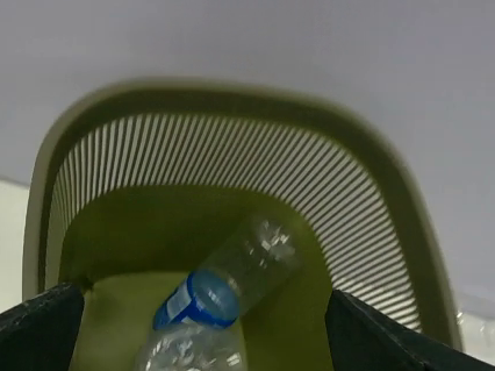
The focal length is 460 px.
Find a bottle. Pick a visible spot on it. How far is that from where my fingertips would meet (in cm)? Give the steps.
Where the fingertips would meet: at (202, 296), depth ≈ 14.9 cm
Bottle: at (252, 263), depth ≈ 41.1 cm
Ahead = object depth - fingertip depth = 41.1 - 14.9 = 26.2 cm
Right of the fingertips ≈ 3.5 cm
Down from the fingertips ≈ 0.0 cm
Total distance = √(ahead² + right² + down²) = √(26.2² + 3.5² + 0.0²) = 26.4 cm
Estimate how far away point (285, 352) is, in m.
0.446
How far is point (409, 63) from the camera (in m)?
0.320
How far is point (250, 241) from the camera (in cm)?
40.4
